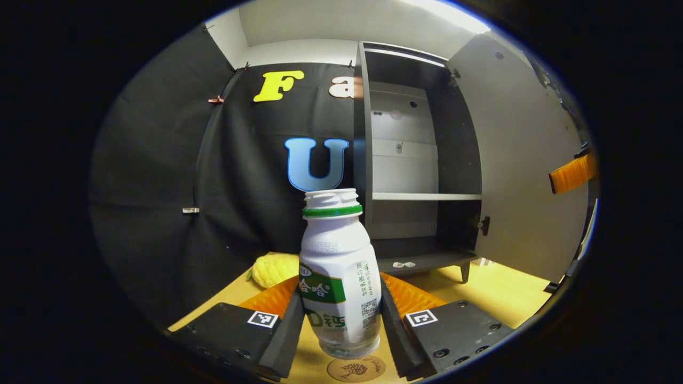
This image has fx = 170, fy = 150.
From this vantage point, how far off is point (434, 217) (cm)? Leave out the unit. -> 65.4
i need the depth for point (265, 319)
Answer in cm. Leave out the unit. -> 6.2
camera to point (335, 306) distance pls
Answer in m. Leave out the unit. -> 0.084
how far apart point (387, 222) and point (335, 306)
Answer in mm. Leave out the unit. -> 600
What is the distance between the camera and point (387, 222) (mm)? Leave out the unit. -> 650
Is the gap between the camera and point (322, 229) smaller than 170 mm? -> yes
